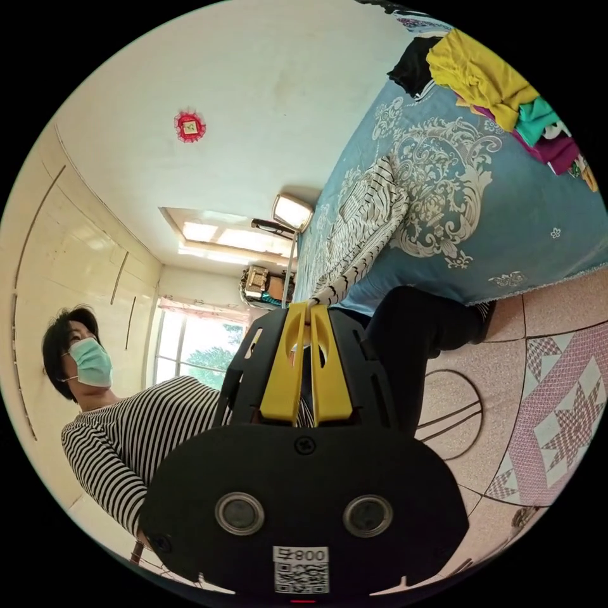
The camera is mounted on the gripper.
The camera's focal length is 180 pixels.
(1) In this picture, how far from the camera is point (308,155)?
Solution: 1.059 metres.
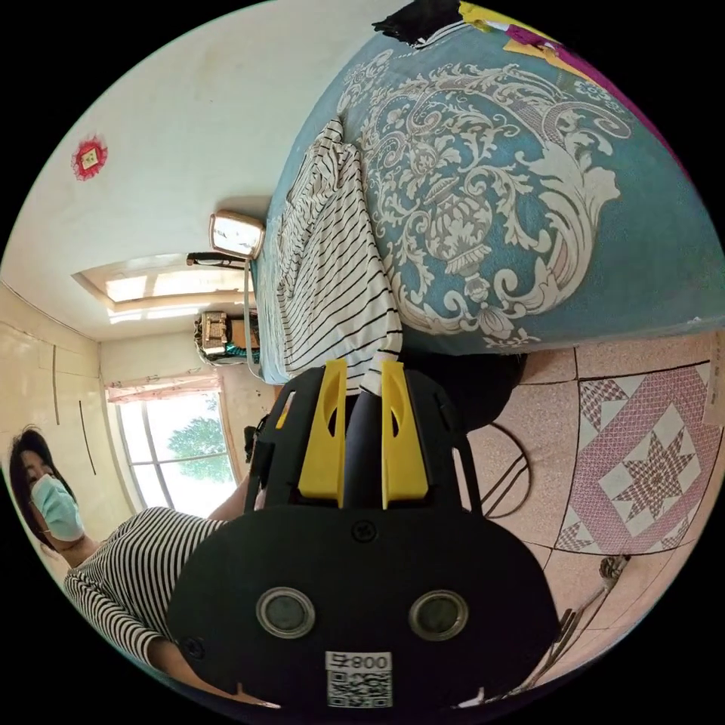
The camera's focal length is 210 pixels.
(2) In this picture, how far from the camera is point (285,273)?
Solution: 0.725 metres.
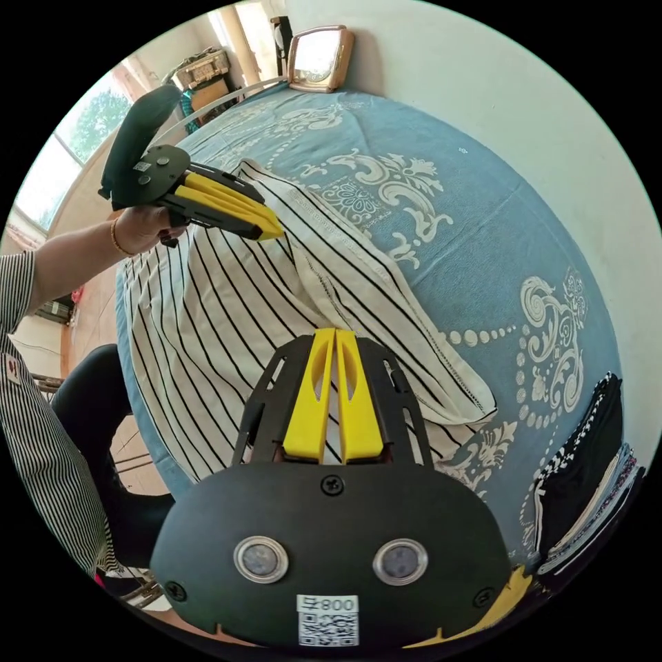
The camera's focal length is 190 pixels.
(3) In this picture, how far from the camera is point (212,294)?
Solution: 0.256 metres.
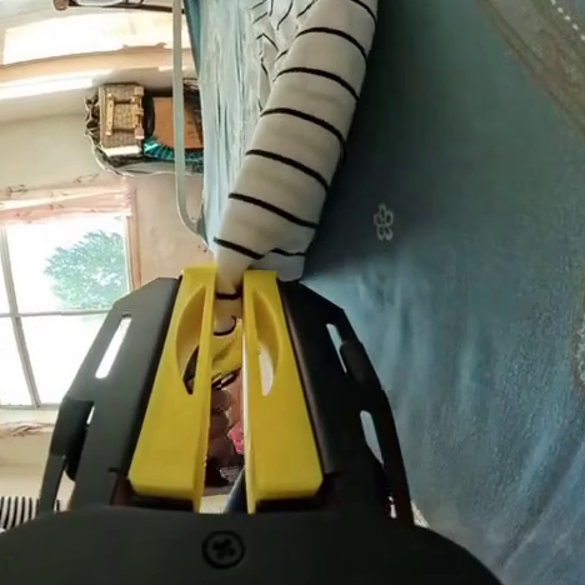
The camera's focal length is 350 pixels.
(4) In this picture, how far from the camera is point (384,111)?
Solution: 0.225 metres.
